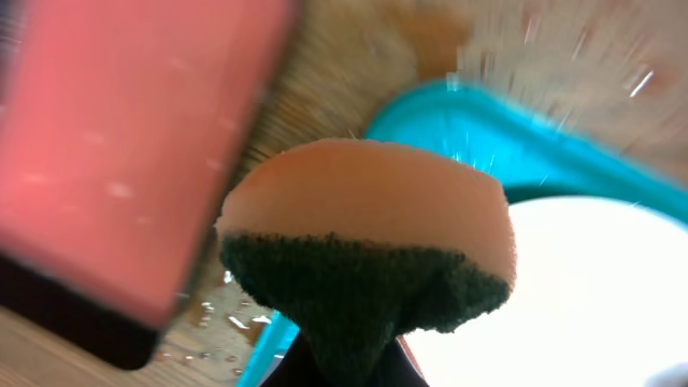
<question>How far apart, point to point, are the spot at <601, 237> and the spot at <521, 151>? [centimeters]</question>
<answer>6.7</answer>
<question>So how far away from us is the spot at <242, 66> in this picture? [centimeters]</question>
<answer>20.7</answer>
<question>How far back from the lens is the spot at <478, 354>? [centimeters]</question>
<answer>22.9</answer>
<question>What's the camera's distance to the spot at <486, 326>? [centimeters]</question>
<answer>22.4</answer>
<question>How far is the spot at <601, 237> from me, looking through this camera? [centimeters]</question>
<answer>19.8</answer>
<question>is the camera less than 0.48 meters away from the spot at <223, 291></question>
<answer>yes</answer>
